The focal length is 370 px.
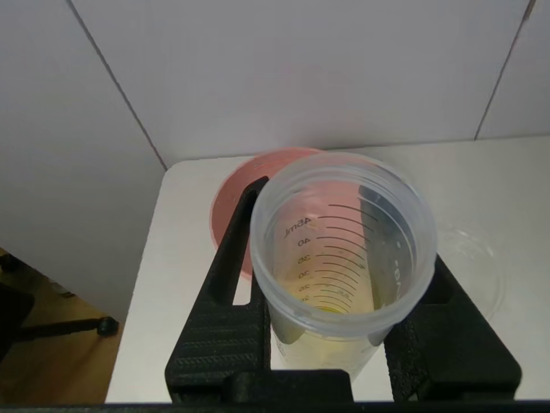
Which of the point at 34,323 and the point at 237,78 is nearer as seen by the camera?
the point at 237,78

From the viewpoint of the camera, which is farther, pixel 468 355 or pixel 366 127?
pixel 366 127

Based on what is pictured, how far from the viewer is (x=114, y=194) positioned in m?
0.57

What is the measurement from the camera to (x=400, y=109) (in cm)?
41.1

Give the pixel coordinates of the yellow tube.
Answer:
[342,252]

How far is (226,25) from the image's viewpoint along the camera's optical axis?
0.34m

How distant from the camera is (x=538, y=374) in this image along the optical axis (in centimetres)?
30.1

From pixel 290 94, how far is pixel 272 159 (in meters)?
0.08

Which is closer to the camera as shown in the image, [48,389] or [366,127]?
[366,127]

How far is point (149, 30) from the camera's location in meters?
0.34

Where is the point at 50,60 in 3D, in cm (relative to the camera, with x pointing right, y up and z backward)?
(-22.2, 14.5, -37.0)

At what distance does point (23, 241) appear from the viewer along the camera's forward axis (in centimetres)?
70.0

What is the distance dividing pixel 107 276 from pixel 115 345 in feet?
1.53

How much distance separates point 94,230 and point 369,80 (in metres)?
0.53

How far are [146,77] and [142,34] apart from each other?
0.162 ft

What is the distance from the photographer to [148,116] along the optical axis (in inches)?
17.01

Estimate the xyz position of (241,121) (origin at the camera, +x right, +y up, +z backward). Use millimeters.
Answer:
(-39, 99, -435)

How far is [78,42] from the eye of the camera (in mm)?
354
